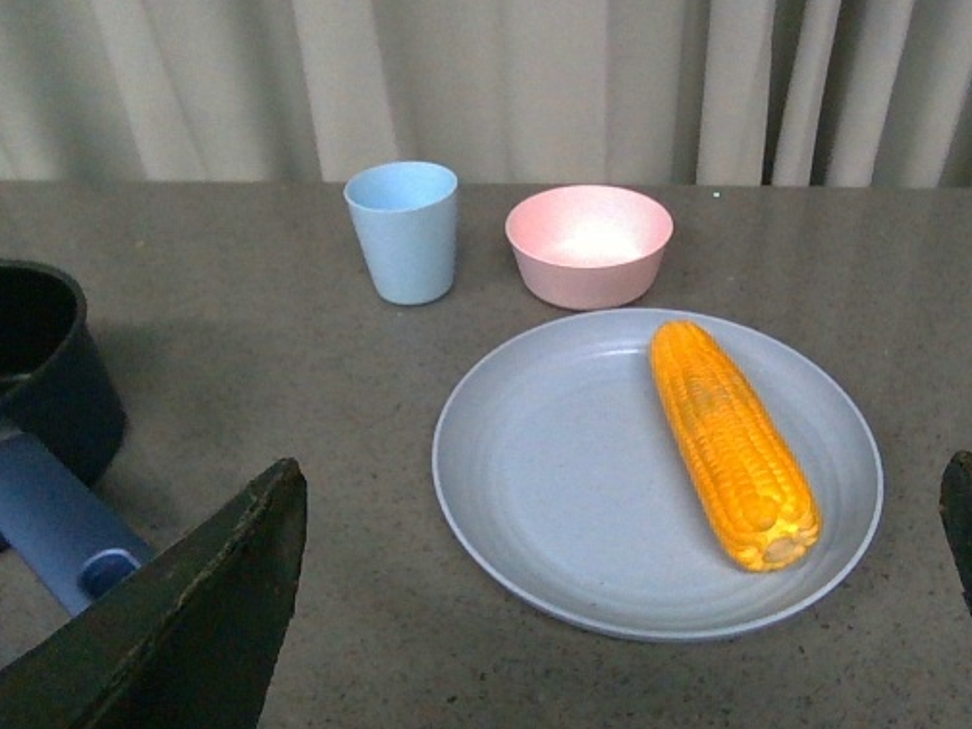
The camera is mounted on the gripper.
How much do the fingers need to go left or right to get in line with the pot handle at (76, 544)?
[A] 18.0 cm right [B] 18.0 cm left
[B]
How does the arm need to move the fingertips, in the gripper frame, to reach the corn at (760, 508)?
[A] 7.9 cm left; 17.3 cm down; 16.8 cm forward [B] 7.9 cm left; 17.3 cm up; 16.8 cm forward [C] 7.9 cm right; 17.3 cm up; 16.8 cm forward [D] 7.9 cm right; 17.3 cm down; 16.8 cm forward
[D]
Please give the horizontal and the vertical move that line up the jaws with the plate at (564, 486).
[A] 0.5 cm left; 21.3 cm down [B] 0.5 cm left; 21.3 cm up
[A]
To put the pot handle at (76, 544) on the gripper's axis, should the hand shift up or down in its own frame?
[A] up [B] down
[B]
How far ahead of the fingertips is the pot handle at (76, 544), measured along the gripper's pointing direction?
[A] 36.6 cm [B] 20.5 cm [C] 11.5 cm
[C]
